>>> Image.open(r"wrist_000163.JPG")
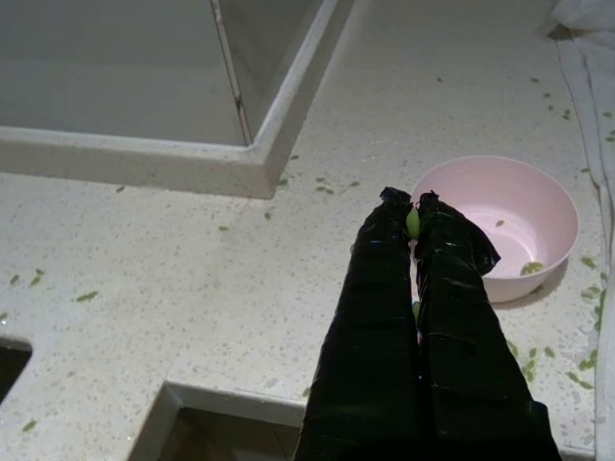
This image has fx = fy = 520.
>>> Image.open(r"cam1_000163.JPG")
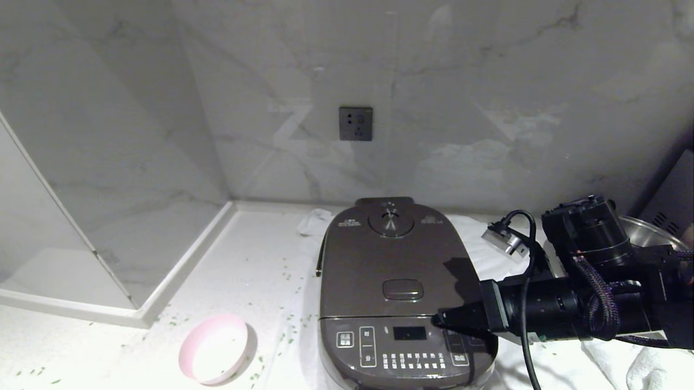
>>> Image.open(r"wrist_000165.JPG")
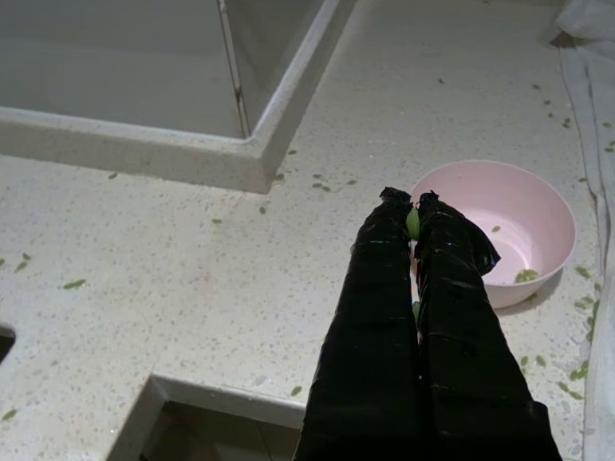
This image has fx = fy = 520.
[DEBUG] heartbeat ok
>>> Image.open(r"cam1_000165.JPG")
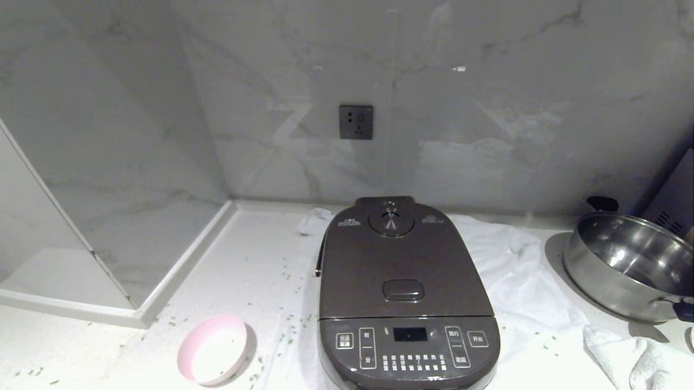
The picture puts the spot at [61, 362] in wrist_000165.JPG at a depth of 36cm.
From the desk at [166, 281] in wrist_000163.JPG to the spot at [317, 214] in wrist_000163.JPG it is 13cm.
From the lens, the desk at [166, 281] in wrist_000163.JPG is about 41cm away.
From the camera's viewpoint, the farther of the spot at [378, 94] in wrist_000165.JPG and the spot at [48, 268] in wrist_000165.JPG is the spot at [378, 94] in wrist_000165.JPG.
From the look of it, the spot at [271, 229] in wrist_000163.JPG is 44cm from the camera.
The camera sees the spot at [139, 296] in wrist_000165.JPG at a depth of 39cm.
